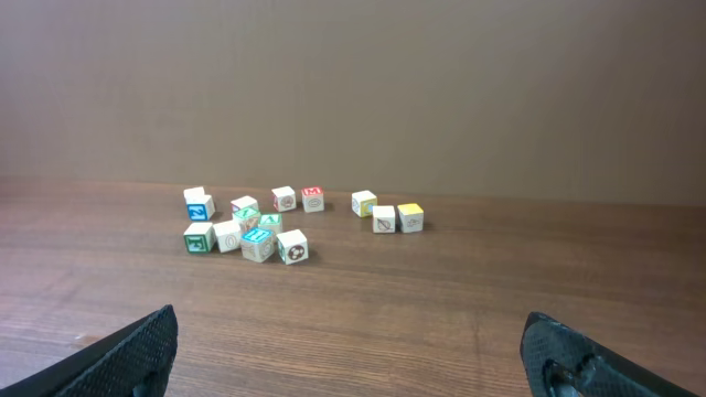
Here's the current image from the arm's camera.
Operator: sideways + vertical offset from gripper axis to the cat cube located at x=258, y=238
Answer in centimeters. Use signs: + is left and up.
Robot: 11.5, -16.1
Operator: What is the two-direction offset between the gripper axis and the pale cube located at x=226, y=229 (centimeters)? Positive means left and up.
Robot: 16.3, -16.1
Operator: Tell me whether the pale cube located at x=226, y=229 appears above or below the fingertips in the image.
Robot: above
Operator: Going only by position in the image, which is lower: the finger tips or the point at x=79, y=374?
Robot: the point at x=79, y=374
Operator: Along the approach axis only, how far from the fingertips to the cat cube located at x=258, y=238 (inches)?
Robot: 12.3
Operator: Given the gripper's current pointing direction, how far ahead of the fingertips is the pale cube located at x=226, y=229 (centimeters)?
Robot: 33.5
